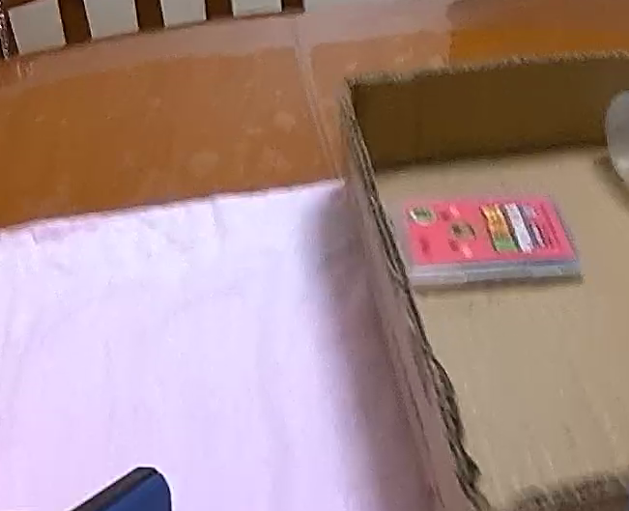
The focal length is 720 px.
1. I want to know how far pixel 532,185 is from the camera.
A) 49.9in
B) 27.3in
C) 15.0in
C
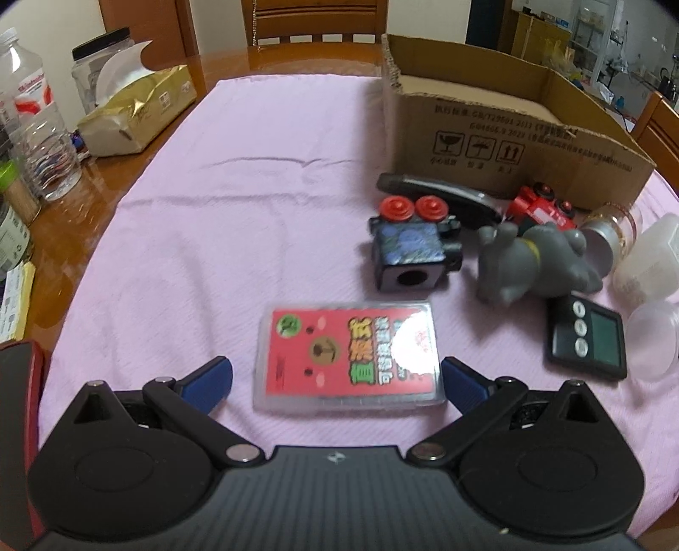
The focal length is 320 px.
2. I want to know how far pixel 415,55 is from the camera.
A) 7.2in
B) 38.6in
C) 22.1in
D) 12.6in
D
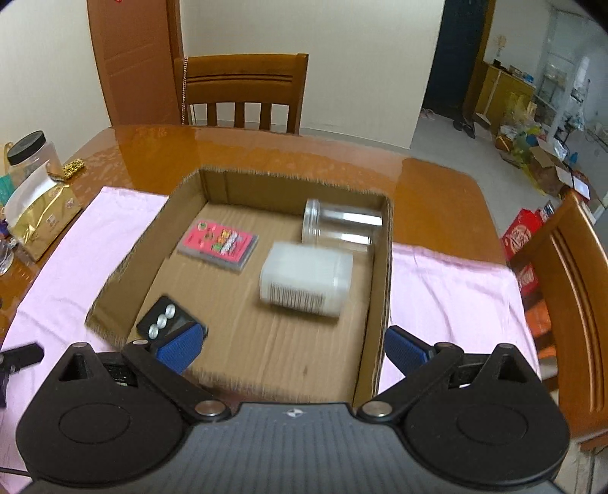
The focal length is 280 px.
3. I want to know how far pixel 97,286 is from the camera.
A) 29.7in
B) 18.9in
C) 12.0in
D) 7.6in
C
